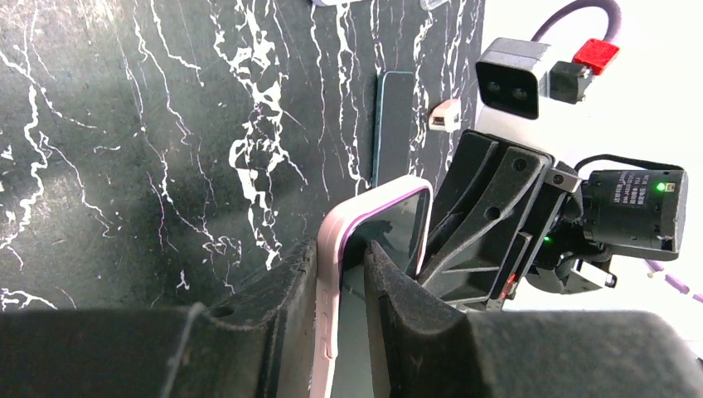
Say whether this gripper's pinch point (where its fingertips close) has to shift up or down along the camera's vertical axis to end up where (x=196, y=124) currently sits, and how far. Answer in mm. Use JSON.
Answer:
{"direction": "up", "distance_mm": 68}

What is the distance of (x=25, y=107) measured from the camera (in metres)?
0.16

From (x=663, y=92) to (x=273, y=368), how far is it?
0.70m

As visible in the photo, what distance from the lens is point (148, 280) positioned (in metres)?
0.23

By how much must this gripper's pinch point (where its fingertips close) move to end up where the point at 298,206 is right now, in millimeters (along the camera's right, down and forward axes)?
(-40, -14, 178)

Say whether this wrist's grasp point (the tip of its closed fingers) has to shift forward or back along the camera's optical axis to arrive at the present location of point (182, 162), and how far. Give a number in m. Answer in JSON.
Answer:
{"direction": "forward", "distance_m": 0.080}

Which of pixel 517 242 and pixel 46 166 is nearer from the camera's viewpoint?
pixel 46 166

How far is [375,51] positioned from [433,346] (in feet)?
1.22

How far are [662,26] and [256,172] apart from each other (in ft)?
1.99

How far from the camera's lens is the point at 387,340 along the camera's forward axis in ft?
0.25

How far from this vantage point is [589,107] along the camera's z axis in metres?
0.59

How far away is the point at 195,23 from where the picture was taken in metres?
0.22

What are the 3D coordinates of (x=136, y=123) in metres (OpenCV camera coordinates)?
(-0.119, -0.045, 0.202)

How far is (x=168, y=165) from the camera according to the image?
8.77 inches

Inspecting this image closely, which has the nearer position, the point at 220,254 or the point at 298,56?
the point at 220,254

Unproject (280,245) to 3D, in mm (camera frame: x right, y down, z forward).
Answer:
(-57, 38, 320)

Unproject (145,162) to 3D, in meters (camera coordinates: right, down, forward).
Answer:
(-0.118, -0.023, 0.211)

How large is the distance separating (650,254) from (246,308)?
30.7cm

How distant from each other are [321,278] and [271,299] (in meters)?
0.06

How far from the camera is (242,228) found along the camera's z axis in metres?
0.28

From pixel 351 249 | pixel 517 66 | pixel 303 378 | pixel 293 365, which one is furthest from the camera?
pixel 517 66

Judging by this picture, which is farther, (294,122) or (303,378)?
(294,122)

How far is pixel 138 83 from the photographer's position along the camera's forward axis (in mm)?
199

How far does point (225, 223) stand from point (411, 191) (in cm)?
15.9

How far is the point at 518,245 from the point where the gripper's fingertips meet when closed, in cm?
13.7

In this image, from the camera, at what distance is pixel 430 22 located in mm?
454

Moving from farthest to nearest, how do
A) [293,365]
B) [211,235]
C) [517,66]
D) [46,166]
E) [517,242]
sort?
[211,235], [517,242], [517,66], [46,166], [293,365]
